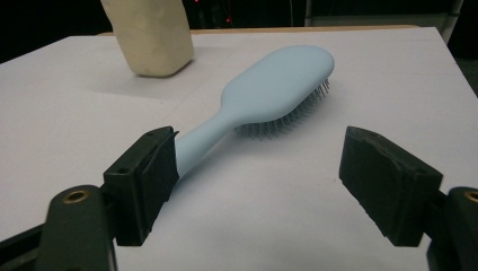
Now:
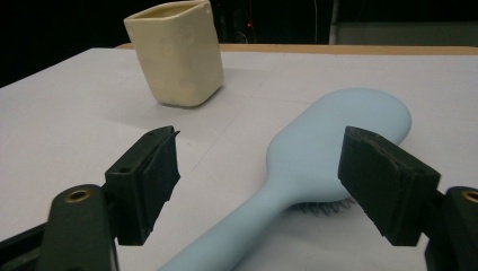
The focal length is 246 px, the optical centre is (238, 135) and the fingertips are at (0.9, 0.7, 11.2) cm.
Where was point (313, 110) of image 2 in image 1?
[261, 62]
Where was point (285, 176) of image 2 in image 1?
[233, 105]
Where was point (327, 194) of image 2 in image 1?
[265, 115]
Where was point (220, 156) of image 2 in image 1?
[188, 109]
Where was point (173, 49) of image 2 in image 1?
[145, 21]
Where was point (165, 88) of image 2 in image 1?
[140, 59]
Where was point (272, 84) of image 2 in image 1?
[237, 56]
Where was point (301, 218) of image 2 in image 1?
[249, 142]
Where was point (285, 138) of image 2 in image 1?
[237, 82]
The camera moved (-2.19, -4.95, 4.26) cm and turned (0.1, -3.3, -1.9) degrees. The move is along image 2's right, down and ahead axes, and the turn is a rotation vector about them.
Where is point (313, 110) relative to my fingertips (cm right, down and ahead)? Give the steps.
Same point in image 1: (261, 62)
Lens distortion: small
Corrected for the turn = (261, 62) rotated by (-0.1, 3.3, 1.9) degrees = (278, 63)
Parallax in y = 63 - 110 = -47 px
Pixels from centre = 63 - 135 = -72 px
Depth = (focal length × move down - pixels from centre × move ahead) / parallax = (246 × (-4.95) - (-72) × 4.26) / (-47) = (-1217.7 - (-306.72)) / (-47) = -910.98 / (-47) = 19.4 cm
Right of the camera = (x - centre x) × depth / focal length = (313 - 238) × 19.4 / 246 = 5.9 cm
Down from the camera = (y - centre y) × depth / focal length = (110 - 135) × 19.4 / 246 = -2.0 cm
Offset = (right, down, depth) - fingertips = (5.9, -2.0, 19.4) - (0.9, 0.7, 11.2) = (5.0, -2.7, 8.2) cm
Between the fingers? no
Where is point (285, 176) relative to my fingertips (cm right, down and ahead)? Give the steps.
Same point in image 1: (233, 105)
Lens distortion: small
Corrected for the turn = (233, 105) rotated by (-0.1, 3.3, 1.9) degrees = (248, 106)
Parallax in y = 106 - 176 = -70 px
Pixels from centre = 106 - 135 = -29 px
Depth = (focal length × move down - pixels from centre × move ahead) / parallax = (246 × (-4.95) - (-29) × 4.26) / (-70) = (-1217.7 - (-123.54)) / (-70) = -1094.16 / (-70) = 15.6 cm
Right of the camera = (x - centre x) × depth / focal length = (285 - 238) × 15.6 / 246 = 3.0 cm
Down from the camera = (y - centre y) × depth / focal length = (176 - 135) × 15.6 / 246 = 2.6 cm
Offset = (right, down, depth) - fingertips = (3.0, 2.6, 15.6) - (0.9, 0.7, 11.2) = (2.1, 1.9, 4.4) cm
Between the fingers? no
